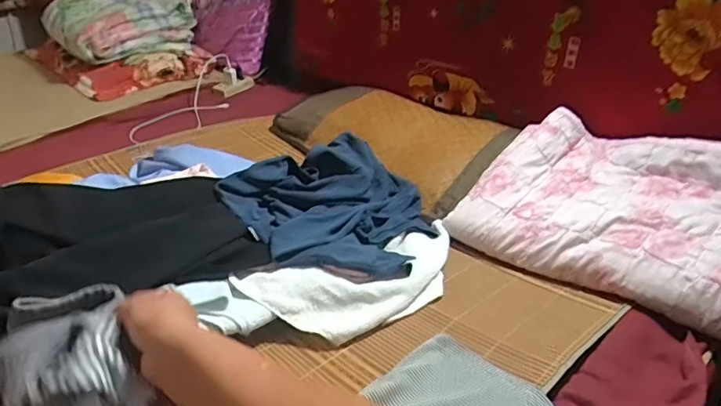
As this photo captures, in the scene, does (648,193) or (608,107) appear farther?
(608,107)

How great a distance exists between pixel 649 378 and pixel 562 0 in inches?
28.02

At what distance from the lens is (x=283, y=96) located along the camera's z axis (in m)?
1.533

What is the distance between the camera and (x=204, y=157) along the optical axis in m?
0.923

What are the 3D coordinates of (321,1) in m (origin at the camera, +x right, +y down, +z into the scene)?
(-0.106, -0.548, 1.448)

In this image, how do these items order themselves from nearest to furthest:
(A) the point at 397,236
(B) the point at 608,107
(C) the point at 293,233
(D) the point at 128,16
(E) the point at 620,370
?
(E) the point at 620,370
(C) the point at 293,233
(A) the point at 397,236
(B) the point at 608,107
(D) the point at 128,16

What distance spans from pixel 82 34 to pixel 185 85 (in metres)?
0.347

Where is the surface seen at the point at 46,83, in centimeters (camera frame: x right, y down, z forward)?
(-100.3, -38.2, 169.7)

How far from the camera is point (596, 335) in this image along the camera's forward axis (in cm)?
66.5

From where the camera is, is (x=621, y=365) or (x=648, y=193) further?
(x=648, y=193)

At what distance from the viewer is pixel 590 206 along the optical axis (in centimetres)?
85.6

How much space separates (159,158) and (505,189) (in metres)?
0.606

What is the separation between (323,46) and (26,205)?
1007 millimetres

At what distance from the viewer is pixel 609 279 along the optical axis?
0.737 meters

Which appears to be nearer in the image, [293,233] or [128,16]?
[293,233]

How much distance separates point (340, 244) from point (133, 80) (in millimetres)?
1162

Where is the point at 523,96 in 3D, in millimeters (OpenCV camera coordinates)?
(337, -219, 1094)

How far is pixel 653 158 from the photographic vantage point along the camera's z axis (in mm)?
900

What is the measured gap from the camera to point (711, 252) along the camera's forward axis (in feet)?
2.361

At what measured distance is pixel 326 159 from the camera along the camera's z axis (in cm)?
107.5

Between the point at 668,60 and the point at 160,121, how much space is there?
112.1 cm

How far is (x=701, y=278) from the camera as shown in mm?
703

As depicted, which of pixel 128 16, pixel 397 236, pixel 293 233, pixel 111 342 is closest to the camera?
pixel 111 342
